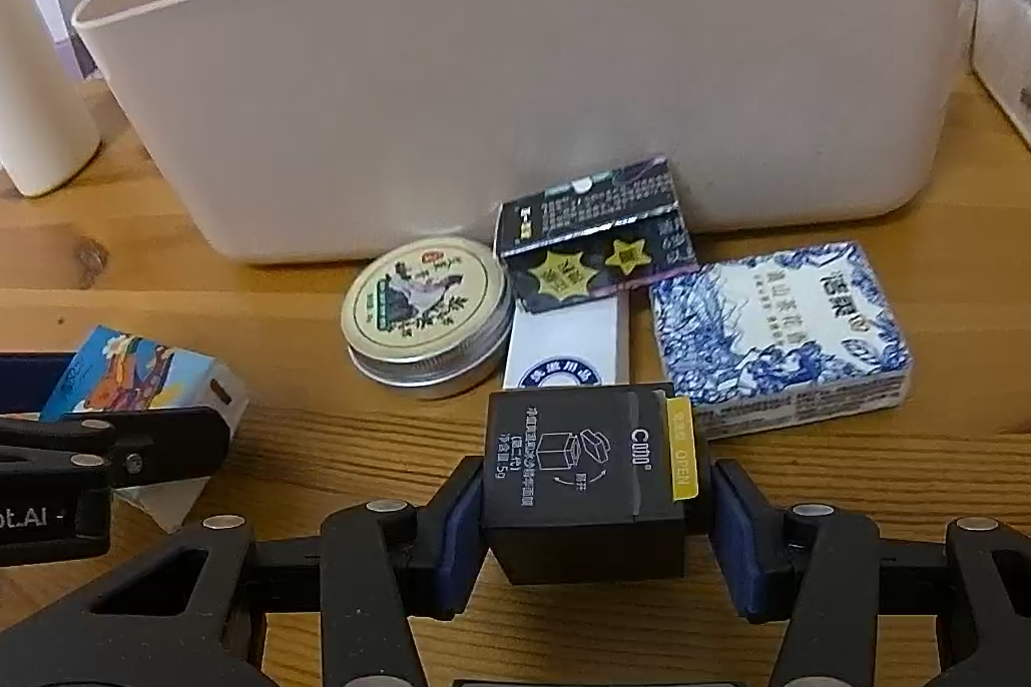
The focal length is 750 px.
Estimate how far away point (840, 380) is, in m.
0.177
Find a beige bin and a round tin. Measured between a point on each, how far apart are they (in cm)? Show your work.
Beige bin: at (456, 18), depth ~ 17.1 cm
Round tin: at (428, 311), depth ~ 20.9 cm
Gap across the image ~ 7.3 cm
Depth gap = 20.9 - 17.1 = 3.8 cm
Distance = sqrt(gap across the image**2 + depth gap**2) = sqrt(7.3**2 + 3.8**2) = 8.2 cm
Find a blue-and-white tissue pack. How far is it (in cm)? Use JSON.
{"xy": [779, 339], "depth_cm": 18.5}
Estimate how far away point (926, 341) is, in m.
0.206
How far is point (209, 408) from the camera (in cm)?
17.0
